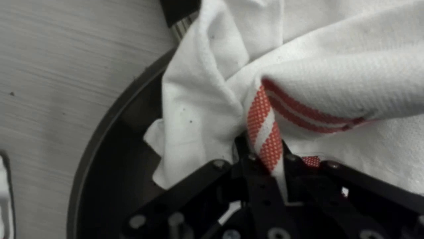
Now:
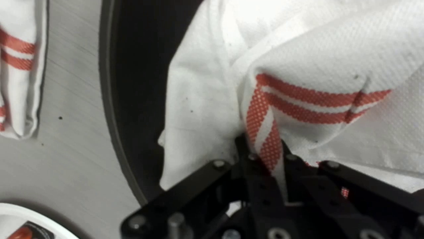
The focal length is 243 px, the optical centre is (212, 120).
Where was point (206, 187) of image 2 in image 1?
on the gripper
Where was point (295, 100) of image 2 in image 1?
moved
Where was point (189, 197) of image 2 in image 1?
on the gripper
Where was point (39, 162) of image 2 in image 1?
out of view
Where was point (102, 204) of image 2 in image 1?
out of view
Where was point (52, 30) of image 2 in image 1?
[19, 221]
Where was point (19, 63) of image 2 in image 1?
out of view
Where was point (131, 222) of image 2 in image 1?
on the gripper
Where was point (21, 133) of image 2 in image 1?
out of view
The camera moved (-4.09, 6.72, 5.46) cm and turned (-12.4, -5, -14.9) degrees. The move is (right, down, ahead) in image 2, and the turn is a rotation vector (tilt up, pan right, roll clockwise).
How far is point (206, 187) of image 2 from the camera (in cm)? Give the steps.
Same point in image 1: it moves with the camera, so can't triangulate
Estimated depth ≈ 10.2 cm
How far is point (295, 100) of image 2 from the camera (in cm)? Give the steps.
Same point in image 1: it moved, so can't triangulate
Estimated depth ≈ 14.7 cm
